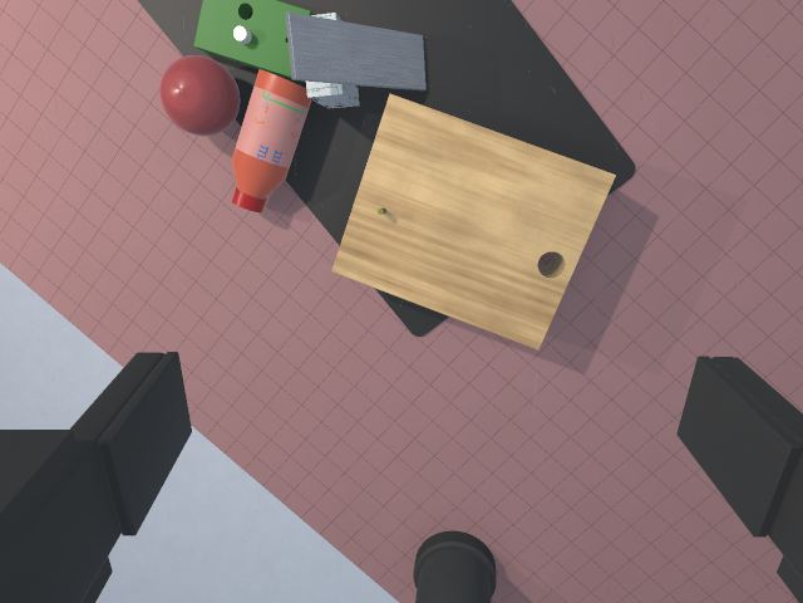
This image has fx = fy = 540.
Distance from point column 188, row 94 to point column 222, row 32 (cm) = 7.8 cm
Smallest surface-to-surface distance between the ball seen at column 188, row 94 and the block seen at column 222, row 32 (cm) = 0.8 cm
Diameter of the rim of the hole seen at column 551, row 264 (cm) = 2.2 cm
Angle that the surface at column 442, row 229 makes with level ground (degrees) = 0°
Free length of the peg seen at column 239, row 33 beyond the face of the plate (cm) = 1.2 cm
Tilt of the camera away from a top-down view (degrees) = 14°
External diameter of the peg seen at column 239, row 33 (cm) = 1.2 cm
